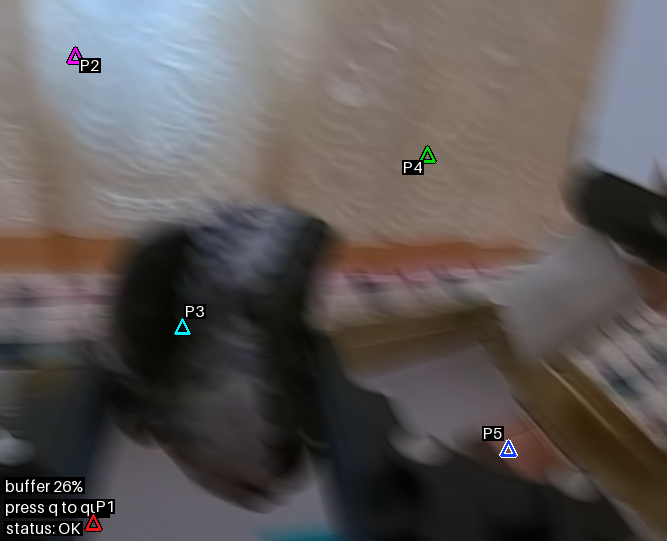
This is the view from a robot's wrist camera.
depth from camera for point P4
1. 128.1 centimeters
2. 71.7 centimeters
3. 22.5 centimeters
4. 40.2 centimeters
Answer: 4.
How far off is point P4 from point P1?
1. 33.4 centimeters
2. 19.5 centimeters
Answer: 1.
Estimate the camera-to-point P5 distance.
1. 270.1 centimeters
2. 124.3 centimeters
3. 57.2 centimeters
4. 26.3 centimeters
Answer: 4.
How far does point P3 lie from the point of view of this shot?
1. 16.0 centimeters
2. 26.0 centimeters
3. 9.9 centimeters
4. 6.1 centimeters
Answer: 3.
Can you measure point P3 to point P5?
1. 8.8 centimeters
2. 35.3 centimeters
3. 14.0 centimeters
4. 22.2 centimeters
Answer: 4.
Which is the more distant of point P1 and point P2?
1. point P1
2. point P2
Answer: 2.
